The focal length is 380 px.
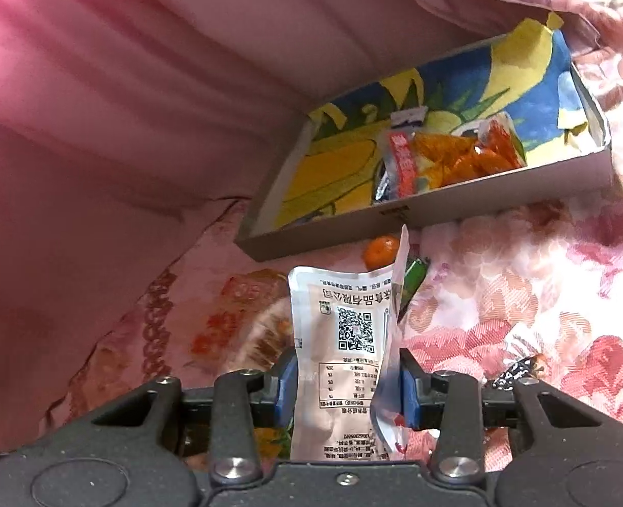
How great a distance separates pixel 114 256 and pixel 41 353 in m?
0.24

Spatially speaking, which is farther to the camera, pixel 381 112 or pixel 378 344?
pixel 381 112

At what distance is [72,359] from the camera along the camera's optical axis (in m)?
0.49

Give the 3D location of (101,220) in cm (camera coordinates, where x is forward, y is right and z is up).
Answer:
(57.5, -35.7, 5.7)

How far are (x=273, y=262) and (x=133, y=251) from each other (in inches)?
12.02

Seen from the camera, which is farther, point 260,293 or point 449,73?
point 449,73

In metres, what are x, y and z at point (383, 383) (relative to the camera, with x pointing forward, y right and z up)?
(0.112, 0.022, -0.040)

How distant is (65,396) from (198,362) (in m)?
0.32

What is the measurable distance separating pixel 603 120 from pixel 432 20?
1.006 ft

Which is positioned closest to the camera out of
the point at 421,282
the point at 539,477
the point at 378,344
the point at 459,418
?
the point at 539,477

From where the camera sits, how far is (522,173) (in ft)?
0.73

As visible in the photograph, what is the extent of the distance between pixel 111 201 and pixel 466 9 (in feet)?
1.99

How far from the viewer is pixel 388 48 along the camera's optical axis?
1.541 ft

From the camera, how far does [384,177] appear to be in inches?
13.80

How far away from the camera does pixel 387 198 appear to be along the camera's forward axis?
0.33 metres

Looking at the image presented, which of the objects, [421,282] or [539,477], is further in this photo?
[421,282]

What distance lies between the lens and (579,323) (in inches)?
7.12

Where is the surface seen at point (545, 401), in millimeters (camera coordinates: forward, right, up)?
(73, 55, -35)

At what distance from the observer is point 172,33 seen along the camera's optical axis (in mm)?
465

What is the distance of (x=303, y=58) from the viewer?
476 mm

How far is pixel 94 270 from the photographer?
57.0 centimetres

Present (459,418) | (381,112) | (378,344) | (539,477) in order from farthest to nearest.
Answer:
1. (381,112)
2. (378,344)
3. (459,418)
4. (539,477)

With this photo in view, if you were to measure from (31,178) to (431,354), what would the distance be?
644 mm
